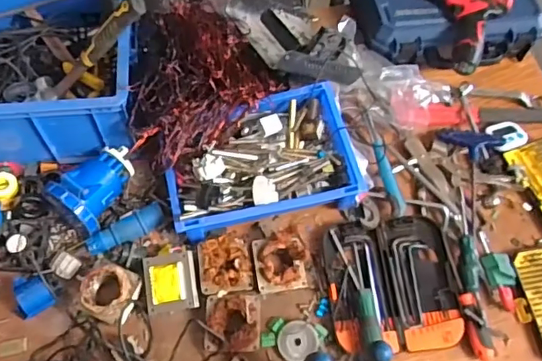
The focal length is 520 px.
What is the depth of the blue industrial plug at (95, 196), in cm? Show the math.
Edges: (60, 209), (125, 147)
Actual span ≈ 14.7 cm
Span in the image = √((125 − 60)² + (209 − 147)²) = 90 px
Depth = focal length × actual span ÷ span in the image = 520 × 14.7 ÷ 90 = 84.9 cm
